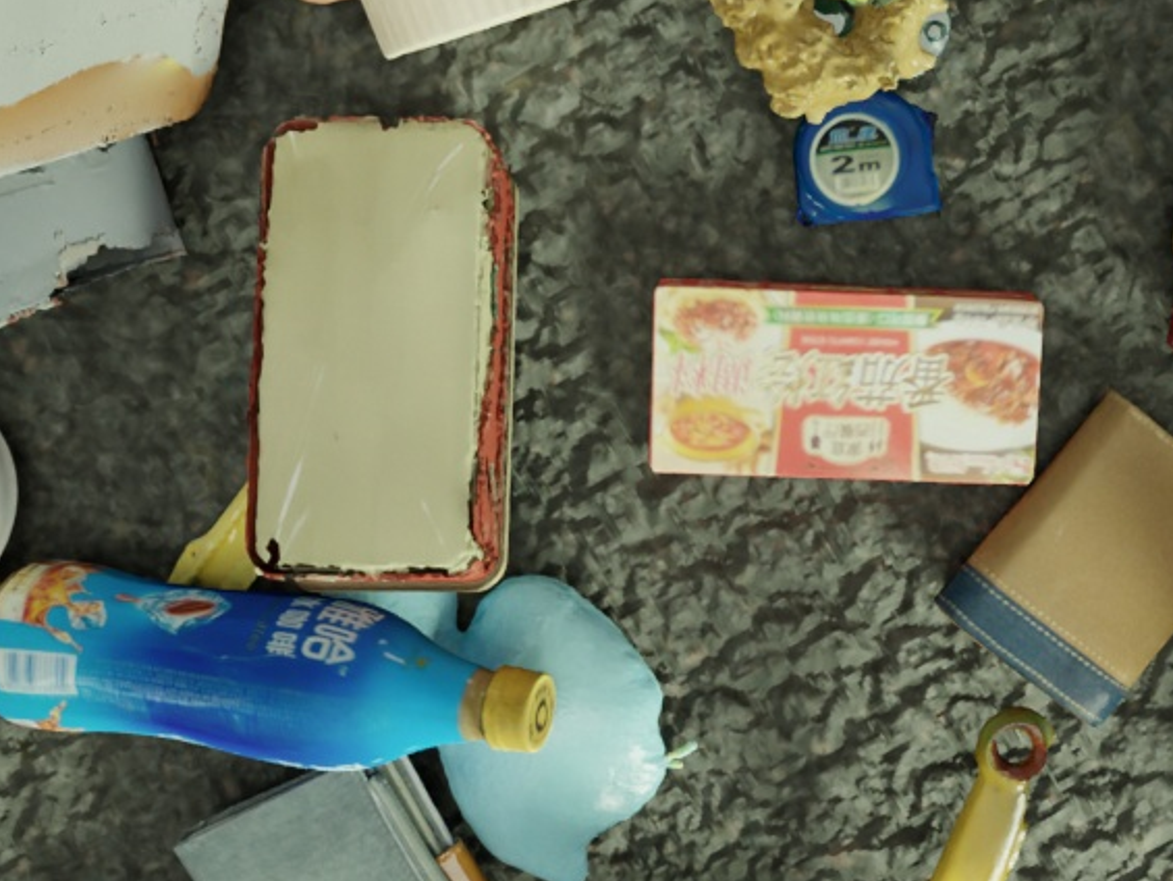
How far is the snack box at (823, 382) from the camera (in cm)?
75.3
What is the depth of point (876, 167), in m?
0.72
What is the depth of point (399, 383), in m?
0.65
